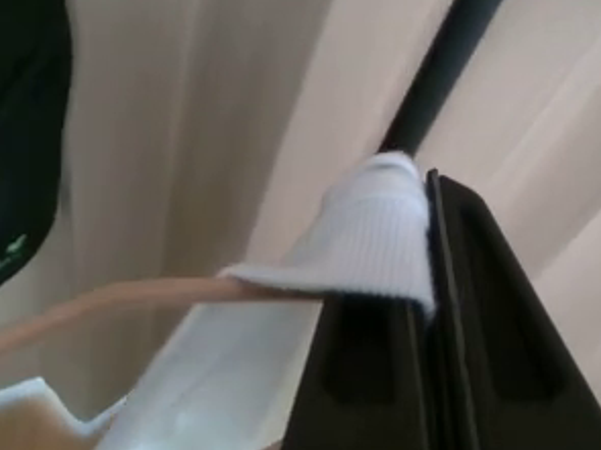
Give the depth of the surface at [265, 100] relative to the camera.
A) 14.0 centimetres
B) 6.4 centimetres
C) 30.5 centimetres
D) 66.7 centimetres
D)
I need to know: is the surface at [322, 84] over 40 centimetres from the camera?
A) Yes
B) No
A)
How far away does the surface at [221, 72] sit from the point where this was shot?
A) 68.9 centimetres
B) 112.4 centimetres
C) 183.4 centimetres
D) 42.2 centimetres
A)
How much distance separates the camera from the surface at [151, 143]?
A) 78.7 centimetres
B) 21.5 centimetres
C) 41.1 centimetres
A)
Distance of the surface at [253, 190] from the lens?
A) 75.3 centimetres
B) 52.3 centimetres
A)
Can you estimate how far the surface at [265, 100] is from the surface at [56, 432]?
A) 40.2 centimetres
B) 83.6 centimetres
B)
